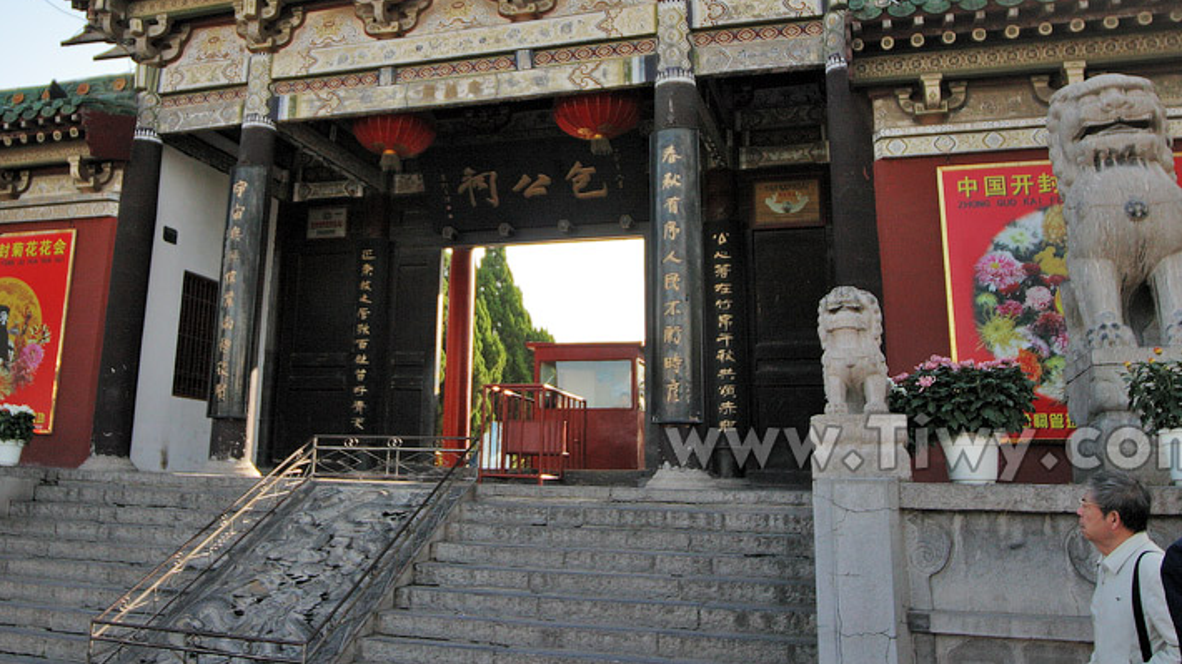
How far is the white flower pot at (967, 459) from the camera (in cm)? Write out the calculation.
Edge pixels: (938, 438), (999, 438)
True size ≈ 31.5 cm
Size in pixels = 999 − 938 = 61 px
Focal length ≈ 1030 px
Distance from the camera = focal length × true size / size in pixels = 1030 × 31.5 / 61 = 531.9 cm
